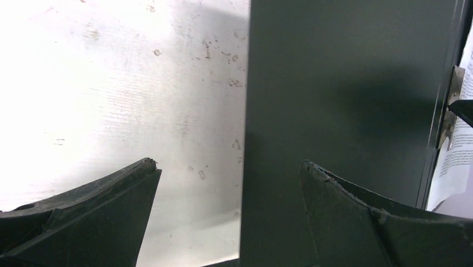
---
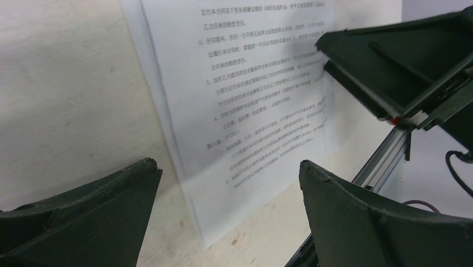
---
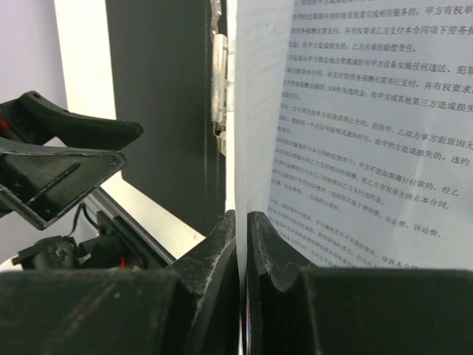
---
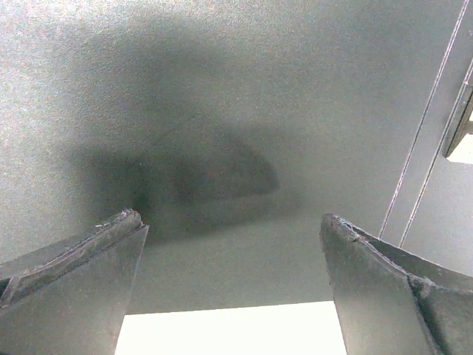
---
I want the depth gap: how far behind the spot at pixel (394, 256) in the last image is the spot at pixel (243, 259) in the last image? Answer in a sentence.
The depth gap between the spot at pixel (394, 256) in the last image and the farther spot at pixel (243, 259) in the last image is 9.4 cm.
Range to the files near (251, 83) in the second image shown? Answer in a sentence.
From where the picture was taken, the files near (251, 83) in the second image shown is about 19.3 cm away.
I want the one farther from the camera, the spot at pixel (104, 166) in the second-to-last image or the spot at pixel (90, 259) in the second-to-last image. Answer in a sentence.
Comparing how far the spot at pixel (104, 166) in the second-to-last image and the spot at pixel (90, 259) in the second-to-last image are from the camera, the farther is the spot at pixel (90, 259) in the second-to-last image.
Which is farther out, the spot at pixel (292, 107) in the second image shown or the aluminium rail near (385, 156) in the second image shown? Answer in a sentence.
Out of the spot at pixel (292, 107) in the second image shown and the aluminium rail near (385, 156) in the second image shown, the one further from the camera is the aluminium rail near (385, 156) in the second image shown.
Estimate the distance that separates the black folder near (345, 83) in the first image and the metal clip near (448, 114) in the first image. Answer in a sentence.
The distance separating the black folder near (345, 83) in the first image and the metal clip near (448, 114) in the first image is roughly 17.5 cm.
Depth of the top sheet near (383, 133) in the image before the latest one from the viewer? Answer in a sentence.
The camera is separated from the top sheet near (383, 133) in the image before the latest one by 18.8 cm.
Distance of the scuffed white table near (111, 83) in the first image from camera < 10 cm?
No
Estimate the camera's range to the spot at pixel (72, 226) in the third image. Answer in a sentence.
The camera sees the spot at pixel (72, 226) in the third image at a depth of 69.2 cm.
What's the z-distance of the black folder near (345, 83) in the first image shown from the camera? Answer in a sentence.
Seen from the camera, the black folder near (345, 83) in the first image shown lies at a depth of 19.9 cm.
